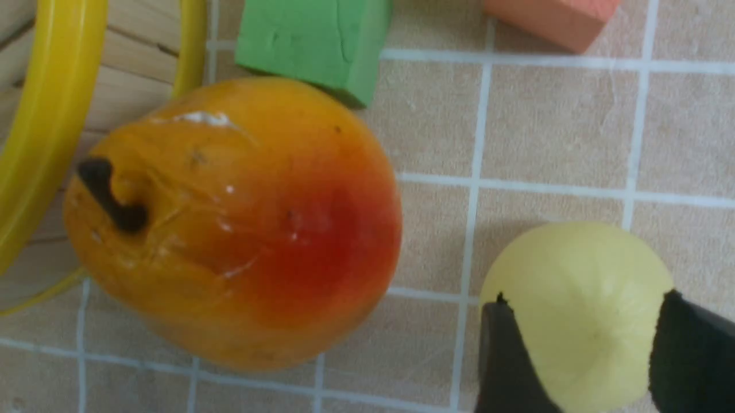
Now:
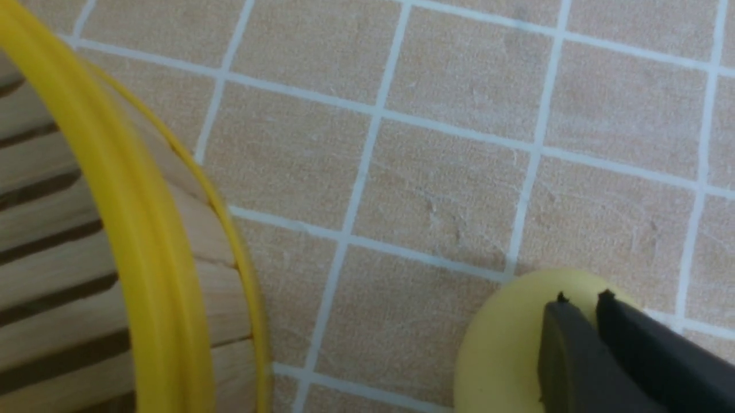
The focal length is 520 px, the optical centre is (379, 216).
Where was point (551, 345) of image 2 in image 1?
on the gripper
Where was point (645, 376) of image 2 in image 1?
on the gripper
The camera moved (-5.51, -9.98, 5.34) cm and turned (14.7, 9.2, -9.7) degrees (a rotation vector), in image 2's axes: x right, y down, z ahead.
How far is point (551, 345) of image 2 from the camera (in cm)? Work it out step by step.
Same point in image 1: it moves with the camera, so can't triangulate
Estimated depth ≈ 9.9 cm
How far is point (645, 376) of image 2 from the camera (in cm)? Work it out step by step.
Same point in image 1: it moves with the camera, so can't triangulate
Estimated depth ≈ 8.7 cm
